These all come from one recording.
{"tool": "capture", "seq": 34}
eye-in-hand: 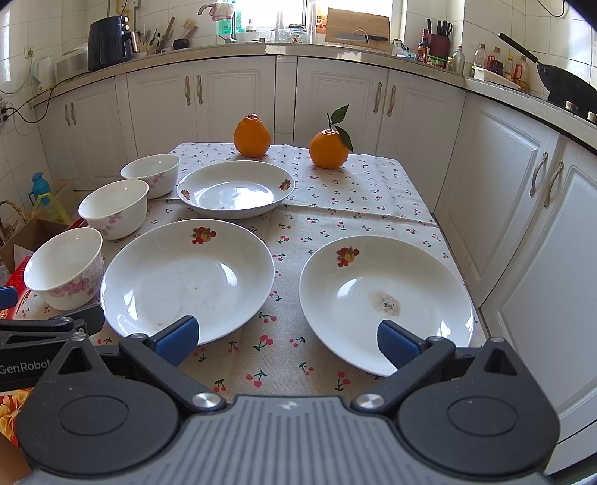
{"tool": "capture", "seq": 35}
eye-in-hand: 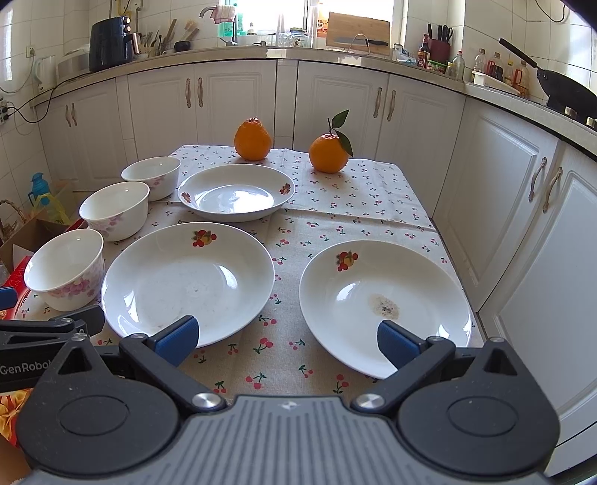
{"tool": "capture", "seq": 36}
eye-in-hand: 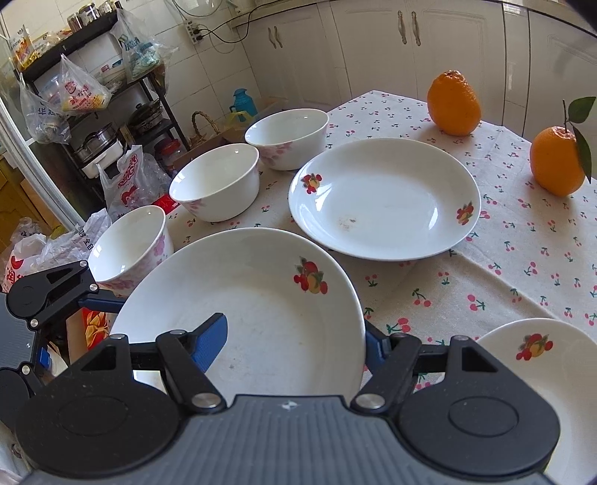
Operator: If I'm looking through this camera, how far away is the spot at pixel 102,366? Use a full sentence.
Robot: The photo places the spot at pixel 102,366 at a depth of 7.1cm.
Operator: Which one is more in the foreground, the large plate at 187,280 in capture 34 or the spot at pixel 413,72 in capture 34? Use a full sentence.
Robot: Between the large plate at 187,280 in capture 34 and the spot at pixel 413,72 in capture 34, the one more in the foreground is the large plate at 187,280 in capture 34.
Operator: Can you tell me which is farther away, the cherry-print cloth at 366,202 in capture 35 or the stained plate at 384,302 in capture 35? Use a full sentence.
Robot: As for the cherry-print cloth at 366,202 in capture 35 and the stained plate at 384,302 in capture 35, the farther away is the cherry-print cloth.
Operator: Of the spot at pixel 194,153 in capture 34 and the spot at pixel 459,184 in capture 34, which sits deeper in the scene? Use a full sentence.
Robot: Comparing the spot at pixel 194,153 in capture 34 with the spot at pixel 459,184 in capture 34, the object at greater depth is the spot at pixel 459,184 in capture 34.
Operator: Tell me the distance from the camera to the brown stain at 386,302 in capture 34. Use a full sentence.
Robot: The photo places the brown stain at 386,302 in capture 34 at a depth of 27.6cm.
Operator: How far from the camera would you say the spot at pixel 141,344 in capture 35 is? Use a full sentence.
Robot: The spot at pixel 141,344 in capture 35 lies at roughly 8.1cm from the camera.
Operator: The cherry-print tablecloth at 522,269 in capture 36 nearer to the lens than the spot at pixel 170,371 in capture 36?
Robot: no
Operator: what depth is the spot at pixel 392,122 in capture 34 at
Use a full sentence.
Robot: Looking through the camera, the spot at pixel 392,122 in capture 34 is about 105.0cm away.
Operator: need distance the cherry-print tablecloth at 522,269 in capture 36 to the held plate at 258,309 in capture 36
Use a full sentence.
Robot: From the cherry-print tablecloth at 522,269 in capture 36 to the held plate at 258,309 in capture 36 it is 22.5cm.
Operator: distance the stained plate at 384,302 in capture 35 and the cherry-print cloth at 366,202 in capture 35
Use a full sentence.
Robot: The distance from the stained plate at 384,302 in capture 35 to the cherry-print cloth at 366,202 in capture 35 is 24.1cm.
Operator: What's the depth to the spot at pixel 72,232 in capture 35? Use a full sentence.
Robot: The camera depth at the spot at pixel 72,232 in capture 35 is 27.0cm.
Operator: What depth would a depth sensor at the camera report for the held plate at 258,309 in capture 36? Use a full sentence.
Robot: Seen from the camera, the held plate at 258,309 in capture 36 lies at a depth of 16.7cm.
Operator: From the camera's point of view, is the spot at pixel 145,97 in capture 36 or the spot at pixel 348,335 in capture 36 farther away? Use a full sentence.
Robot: When the spot at pixel 348,335 in capture 36 and the spot at pixel 145,97 in capture 36 are compared by camera distance, the farther is the spot at pixel 145,97 in capture 36.
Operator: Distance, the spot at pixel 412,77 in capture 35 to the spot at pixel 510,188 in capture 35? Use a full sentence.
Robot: The distance from the spot at pixel 412,77 in capture 35 to the spot at pixel 510,188 in capture 35 is 58.9cm.
